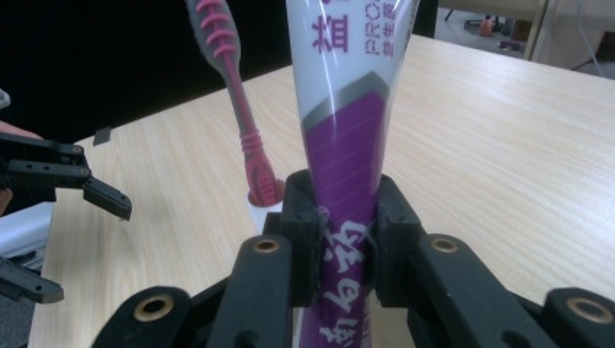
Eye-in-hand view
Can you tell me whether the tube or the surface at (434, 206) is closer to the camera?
tube
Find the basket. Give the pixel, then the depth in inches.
no basket in view
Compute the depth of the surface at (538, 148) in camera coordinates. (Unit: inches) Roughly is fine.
11
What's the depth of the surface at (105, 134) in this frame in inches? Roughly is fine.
17
